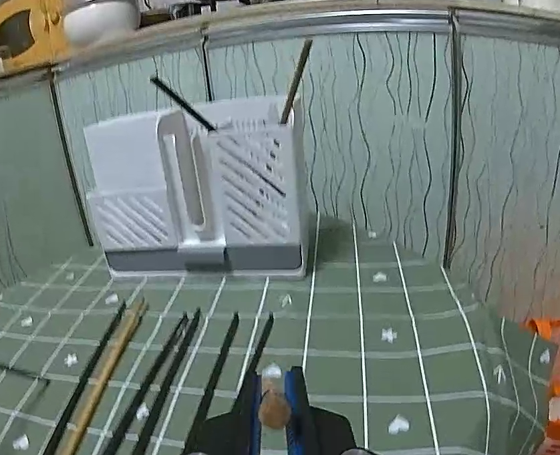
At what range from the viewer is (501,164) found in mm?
608

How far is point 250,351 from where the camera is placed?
33.6 centimetres

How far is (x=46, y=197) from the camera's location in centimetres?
91.5

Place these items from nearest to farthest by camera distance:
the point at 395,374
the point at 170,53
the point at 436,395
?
the point at 436,395
the point at 395,374
the point at 170,53

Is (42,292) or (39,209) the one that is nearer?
(42,292)

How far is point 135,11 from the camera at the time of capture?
83.5 centimetres

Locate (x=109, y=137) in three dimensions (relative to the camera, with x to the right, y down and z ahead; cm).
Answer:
(-18.5, -10.4, 42.1)

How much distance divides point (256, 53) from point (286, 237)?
43.3cm

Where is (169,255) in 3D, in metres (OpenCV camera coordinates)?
(-0.124, 0.030, 0.449)

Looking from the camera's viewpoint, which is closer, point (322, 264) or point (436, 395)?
point (436, 395)

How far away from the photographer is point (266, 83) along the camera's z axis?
2.356ft

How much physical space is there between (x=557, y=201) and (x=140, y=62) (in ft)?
2.750

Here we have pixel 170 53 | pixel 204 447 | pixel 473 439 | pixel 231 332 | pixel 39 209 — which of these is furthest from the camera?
pixel 39 209

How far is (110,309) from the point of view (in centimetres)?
40.9

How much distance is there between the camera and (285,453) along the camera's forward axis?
24.4 cm

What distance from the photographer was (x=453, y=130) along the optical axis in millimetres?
624

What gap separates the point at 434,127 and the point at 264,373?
51.3 centimetres

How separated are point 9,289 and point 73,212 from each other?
58.3cm

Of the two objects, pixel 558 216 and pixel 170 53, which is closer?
pixel 558 216

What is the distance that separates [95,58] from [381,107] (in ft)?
2.064

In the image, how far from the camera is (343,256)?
478 mm

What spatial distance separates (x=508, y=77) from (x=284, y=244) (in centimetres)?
45.8

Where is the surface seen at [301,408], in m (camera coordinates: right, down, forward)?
(0.006, 0.045, 0.097)
